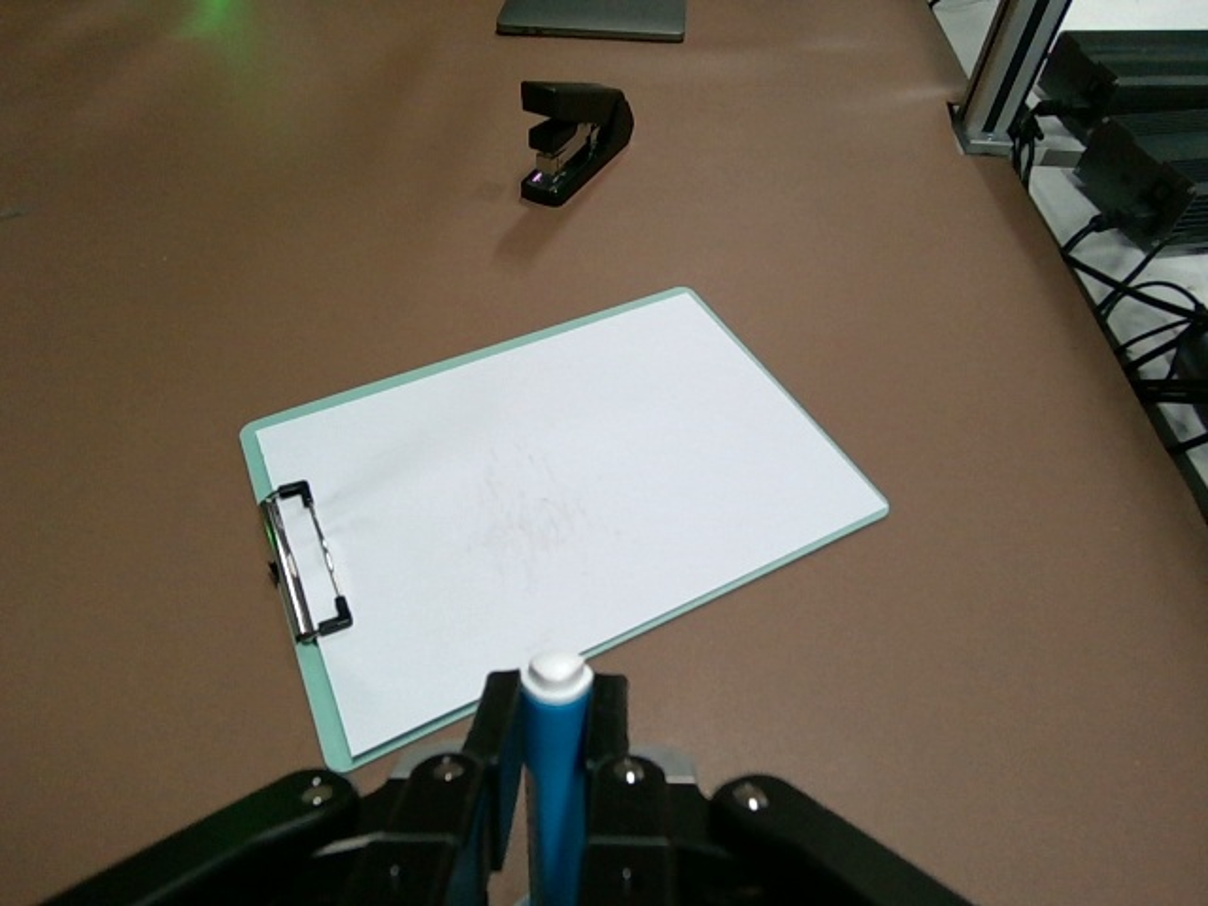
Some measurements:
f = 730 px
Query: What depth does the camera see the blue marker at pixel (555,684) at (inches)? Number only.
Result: 5.9
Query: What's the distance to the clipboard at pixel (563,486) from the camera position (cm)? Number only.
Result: 40.5
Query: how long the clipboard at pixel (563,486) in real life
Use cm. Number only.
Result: 30.8
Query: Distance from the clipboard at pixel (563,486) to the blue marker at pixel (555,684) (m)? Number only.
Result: 0.257
